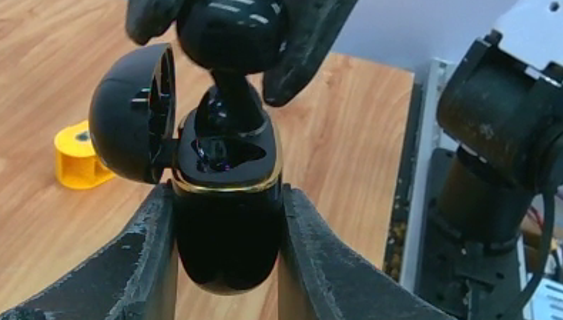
From the look of it, the surface at (519, 272) is 458 mm from the camera.
The distance between the lens and the surface at (19, 32) is 625 mm.
The surface at (386, 215) appears at a camera distance of 495 mm.
Of the surface at (240, 149) and the surface at (478, 149), the shallower in depth is the surface at (240, 149).
